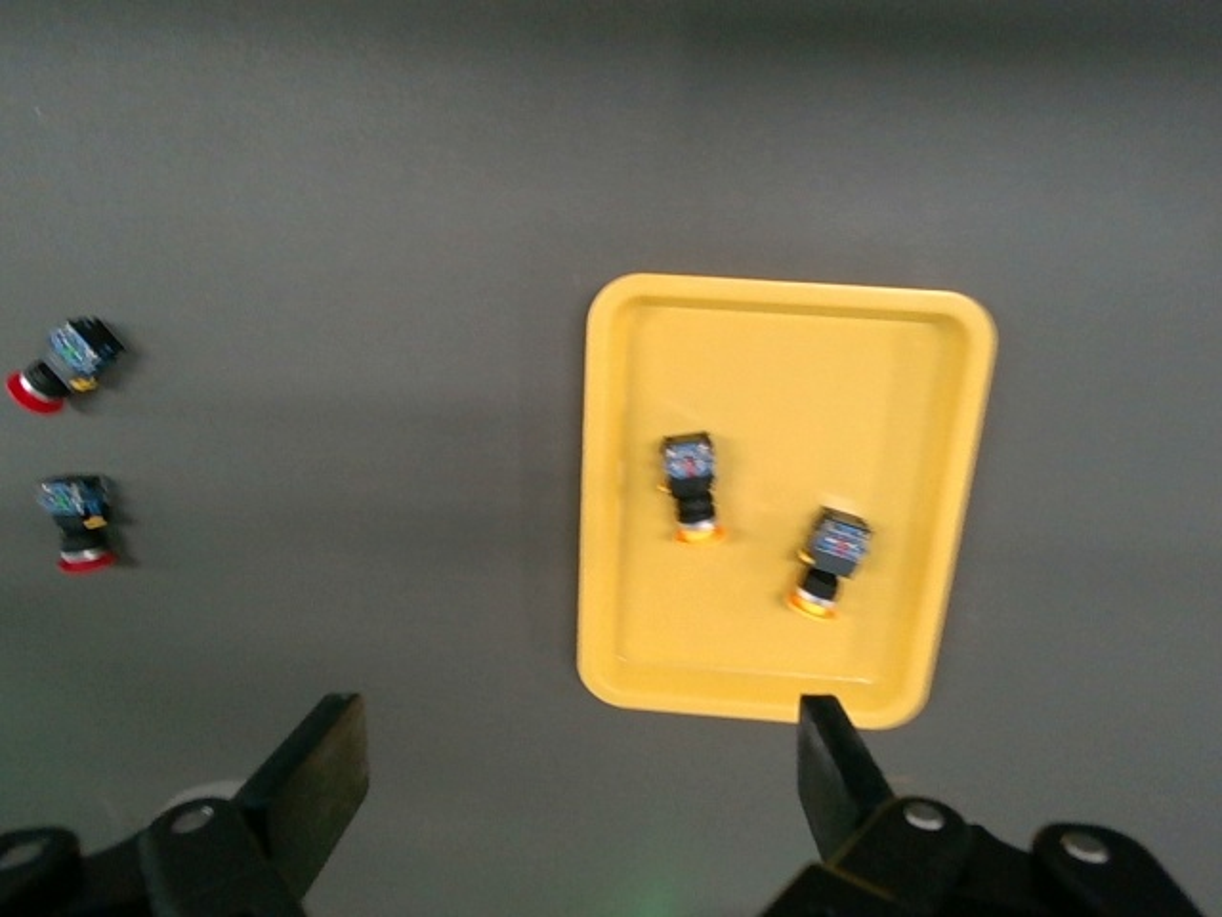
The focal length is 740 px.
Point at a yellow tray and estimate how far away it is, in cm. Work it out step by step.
Location: (837, 396)
Opposite edges: (583, 489), (963, 513)
Size in the image = √((963 − 583)² + (513 − 489)²) = 381 px
Actual size ≈ 26.8 cm
Depth = focal length × actual size / size in the image = 740 × 26.8 / 381 = 52.1 cm
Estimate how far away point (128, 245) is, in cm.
54.2
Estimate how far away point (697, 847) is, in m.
0.657
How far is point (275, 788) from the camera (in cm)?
11.5
